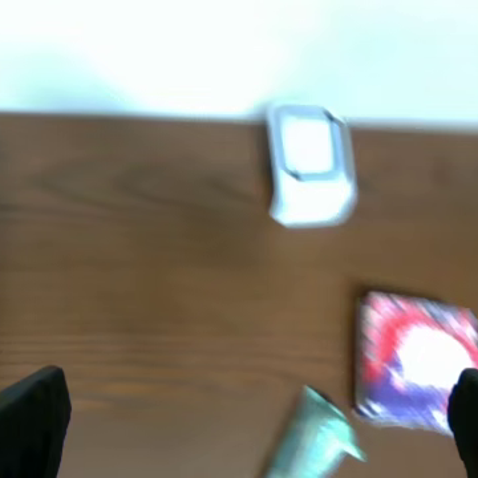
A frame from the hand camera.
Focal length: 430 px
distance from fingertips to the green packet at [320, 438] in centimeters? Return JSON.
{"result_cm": 33.0}
